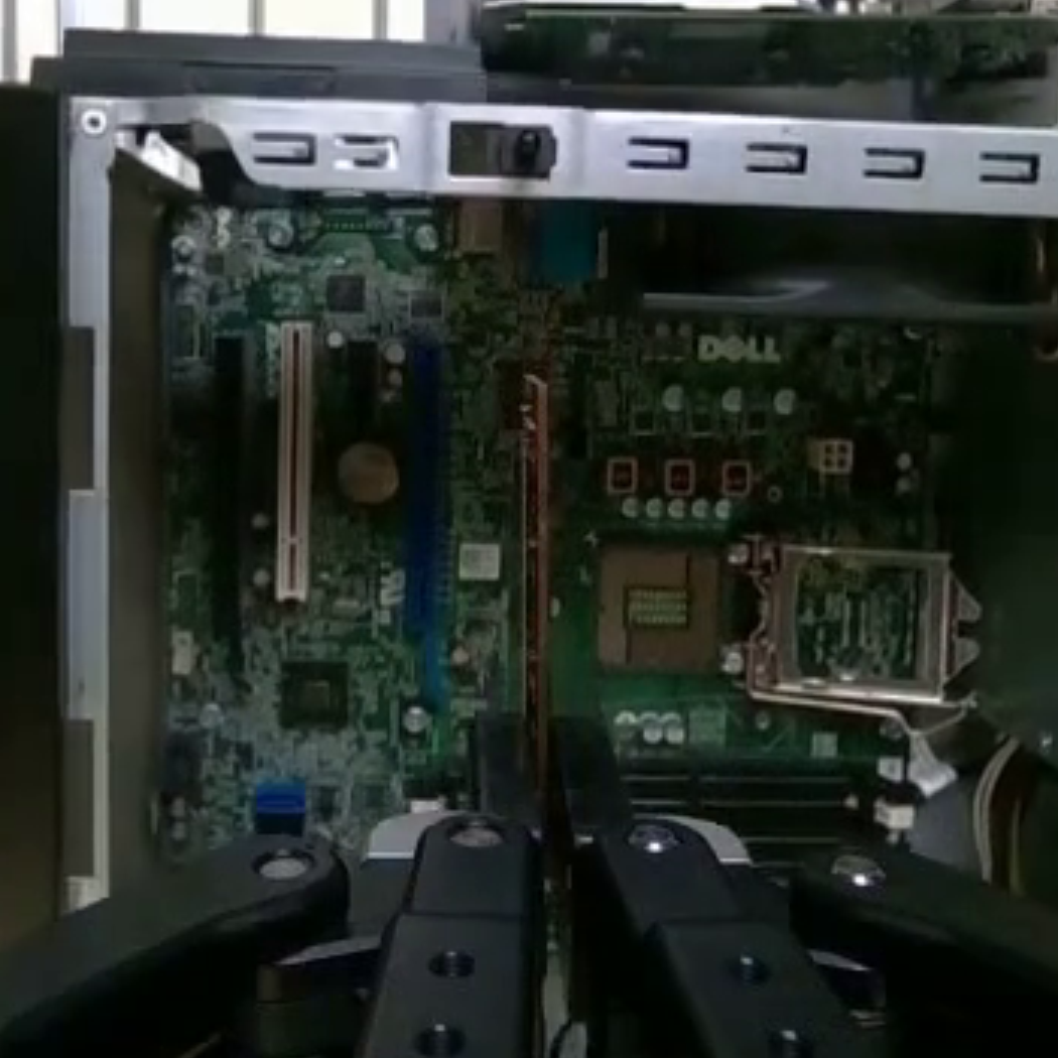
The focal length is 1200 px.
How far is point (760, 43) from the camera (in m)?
0.326
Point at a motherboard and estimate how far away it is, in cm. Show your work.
Location: (473, 488)
Opposite edges: (166, 526), (937, 539)
Size in pixels = √((937 − 166)² + (539 − 526)²) = 771 px
Real size ≈ 24.9 cm
Depth = focal length × real size / size in pixels = 1200 × 24.9 / 771 = 38.8 cm
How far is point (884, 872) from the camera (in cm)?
11.0
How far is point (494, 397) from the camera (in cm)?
38.2
